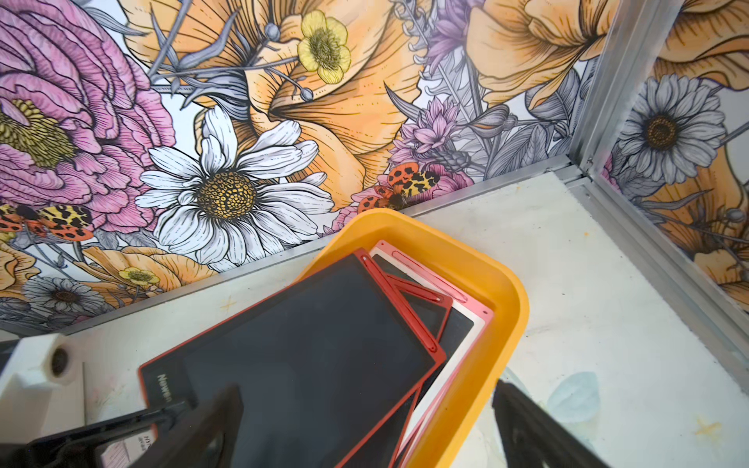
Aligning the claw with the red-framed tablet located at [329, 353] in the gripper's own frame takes 0.037 m to the left and 0.101 m down.
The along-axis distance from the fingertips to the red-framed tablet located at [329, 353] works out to 0.110 m.
